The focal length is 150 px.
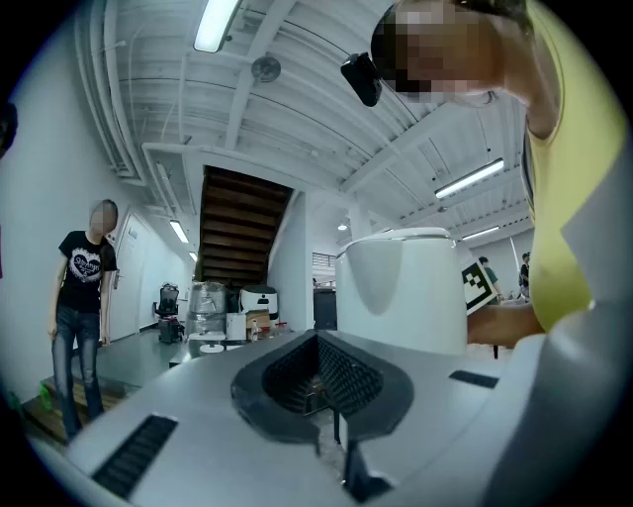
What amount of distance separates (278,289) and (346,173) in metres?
2.247

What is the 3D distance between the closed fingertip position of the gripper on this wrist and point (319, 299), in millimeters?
1913

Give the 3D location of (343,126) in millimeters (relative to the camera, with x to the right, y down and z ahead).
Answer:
(306, -1465, 1391)

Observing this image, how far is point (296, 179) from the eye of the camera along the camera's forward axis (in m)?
1.876

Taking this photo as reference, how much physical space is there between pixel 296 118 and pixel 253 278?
3018 mm

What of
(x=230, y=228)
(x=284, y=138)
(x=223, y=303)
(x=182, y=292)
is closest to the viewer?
(x=284, y=138)

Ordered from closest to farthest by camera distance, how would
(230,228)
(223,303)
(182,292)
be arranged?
(223,303) → (230,228) → (182,292)

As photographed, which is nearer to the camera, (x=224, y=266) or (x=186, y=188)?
(x=186, y=188)

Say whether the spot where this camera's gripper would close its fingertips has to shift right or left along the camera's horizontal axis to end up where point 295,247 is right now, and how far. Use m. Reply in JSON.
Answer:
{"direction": "left", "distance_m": 0.326}

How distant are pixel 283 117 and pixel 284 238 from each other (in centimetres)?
184.4

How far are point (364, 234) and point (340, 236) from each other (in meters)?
1.695

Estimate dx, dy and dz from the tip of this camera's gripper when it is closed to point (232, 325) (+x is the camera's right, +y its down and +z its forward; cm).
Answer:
(-100.0, 79.4, 141.4)

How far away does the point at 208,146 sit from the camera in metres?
1.227

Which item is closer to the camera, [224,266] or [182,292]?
[224,266]

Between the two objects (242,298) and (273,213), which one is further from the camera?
(273,213)

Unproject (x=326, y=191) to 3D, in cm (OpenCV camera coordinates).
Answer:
(14.6, -92.1, 210.9)

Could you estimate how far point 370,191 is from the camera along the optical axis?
96.96 inches

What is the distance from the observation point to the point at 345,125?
1.379m

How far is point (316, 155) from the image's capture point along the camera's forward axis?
1.689 meters

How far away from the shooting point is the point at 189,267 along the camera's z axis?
15.430ft

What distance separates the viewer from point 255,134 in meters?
1.415

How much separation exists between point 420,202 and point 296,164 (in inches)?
101.72

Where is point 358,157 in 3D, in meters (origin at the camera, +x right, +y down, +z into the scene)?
(0.576, -1.331, 1.823)

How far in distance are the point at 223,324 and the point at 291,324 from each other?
0.971m

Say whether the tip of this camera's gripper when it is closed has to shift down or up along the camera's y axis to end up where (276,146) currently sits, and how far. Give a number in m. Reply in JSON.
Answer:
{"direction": "up", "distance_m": 1.416}

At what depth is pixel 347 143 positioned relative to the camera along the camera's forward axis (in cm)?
159.2

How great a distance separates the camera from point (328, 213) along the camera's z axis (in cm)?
283.7
